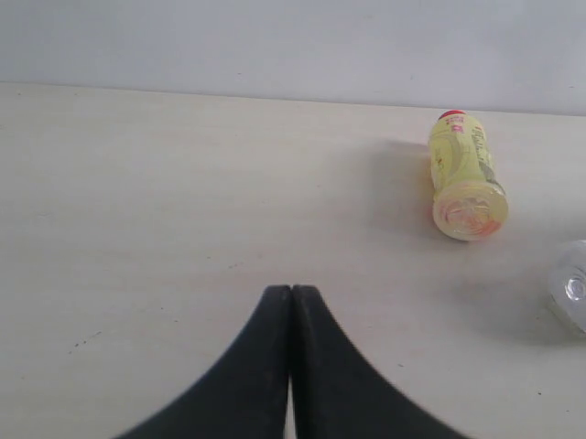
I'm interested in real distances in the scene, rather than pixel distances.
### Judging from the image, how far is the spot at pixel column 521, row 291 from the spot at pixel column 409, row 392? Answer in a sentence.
They're about 14.7 cm apart.

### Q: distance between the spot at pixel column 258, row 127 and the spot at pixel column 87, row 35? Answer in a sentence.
They're about 25.3 cm apart.

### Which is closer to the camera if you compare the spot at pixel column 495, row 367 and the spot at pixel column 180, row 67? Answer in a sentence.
The spot at pixel column 495, row 367 is in front.

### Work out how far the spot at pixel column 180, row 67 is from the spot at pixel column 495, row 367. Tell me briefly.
Roughly 51.5 cm in a straight line.

